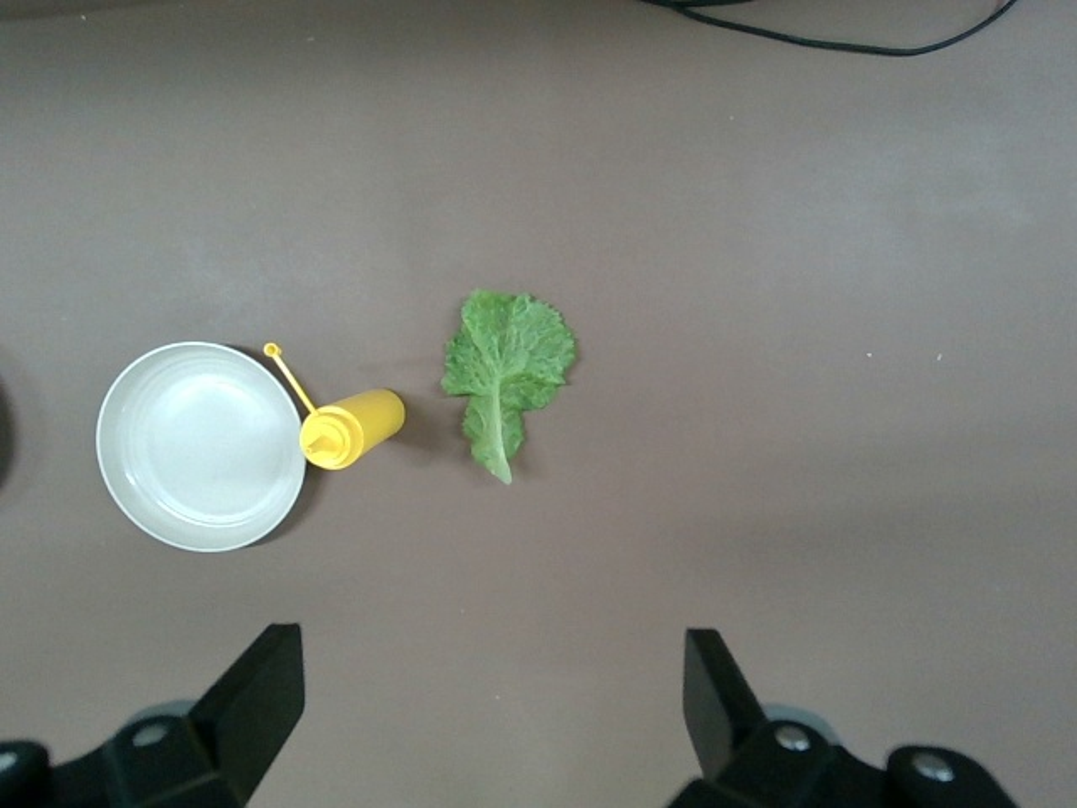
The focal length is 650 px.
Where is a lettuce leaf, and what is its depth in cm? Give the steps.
Pixel: (510, 354)
Opposite edges: (464, 433), (537, 301)
Span in the image = sqrt((537 - 464)^2 + (433 - 301)^2) = 151 px
Real span: about 13.9 cm
Distance = focal length * real span / span in the image = 650 * 13.9 / 151 = 59.8 cm
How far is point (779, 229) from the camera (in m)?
0.587
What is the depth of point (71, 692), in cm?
66.1
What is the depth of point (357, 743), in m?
0.659
